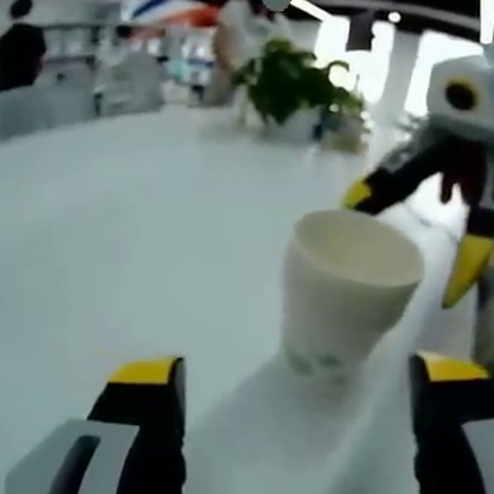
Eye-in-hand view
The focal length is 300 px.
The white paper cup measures 6.4 centimetres across.
